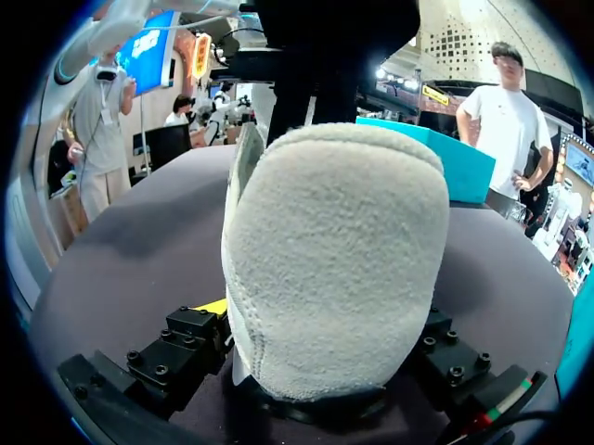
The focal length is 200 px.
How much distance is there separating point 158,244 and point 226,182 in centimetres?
20.5

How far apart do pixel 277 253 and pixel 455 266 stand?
224 millimetres

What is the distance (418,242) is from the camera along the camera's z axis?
0.05m

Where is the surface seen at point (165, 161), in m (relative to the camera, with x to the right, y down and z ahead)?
(-1.172, -0.540, 1.206)

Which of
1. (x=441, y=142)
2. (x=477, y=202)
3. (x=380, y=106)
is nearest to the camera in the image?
(x=380, y=106)

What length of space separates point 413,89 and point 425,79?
71.4 centimetres

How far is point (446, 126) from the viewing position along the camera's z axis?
3.90 metres

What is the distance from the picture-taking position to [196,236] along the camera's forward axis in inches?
7.78

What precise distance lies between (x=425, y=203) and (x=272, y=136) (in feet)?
0.31

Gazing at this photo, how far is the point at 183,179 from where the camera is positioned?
0.36 m

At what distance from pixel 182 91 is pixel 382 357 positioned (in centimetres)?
494.3

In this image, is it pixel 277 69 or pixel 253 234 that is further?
pixel 277 69

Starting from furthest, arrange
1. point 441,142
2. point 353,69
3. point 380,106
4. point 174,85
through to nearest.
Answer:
point 174,85 → point 441,142 → point 380,106 → point 353,69

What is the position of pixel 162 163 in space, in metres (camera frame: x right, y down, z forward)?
(-1.203, -0.529, 1.205)

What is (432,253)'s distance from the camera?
1.95 inches

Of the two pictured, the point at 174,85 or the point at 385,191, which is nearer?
the point at 385,191

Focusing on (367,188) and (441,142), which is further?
(441,142)

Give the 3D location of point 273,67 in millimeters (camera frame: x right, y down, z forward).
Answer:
(-22, -97, 87)

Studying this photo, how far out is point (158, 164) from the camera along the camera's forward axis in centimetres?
119.3

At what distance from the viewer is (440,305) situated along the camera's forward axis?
0.444ft

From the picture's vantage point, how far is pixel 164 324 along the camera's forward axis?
0.335 ft

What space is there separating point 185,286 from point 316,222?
0.490 feet

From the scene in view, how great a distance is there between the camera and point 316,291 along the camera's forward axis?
49 mm
